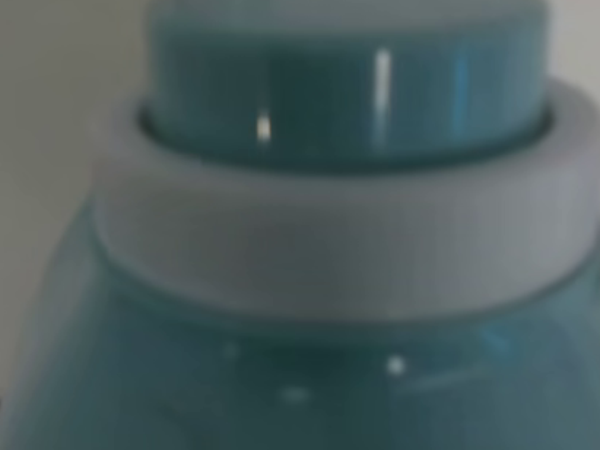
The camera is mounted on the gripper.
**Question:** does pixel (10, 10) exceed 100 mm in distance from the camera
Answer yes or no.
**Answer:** Yes

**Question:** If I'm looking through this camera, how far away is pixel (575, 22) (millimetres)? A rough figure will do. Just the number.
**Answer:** 211

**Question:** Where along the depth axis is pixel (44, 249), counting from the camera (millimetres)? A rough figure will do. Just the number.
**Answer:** 257

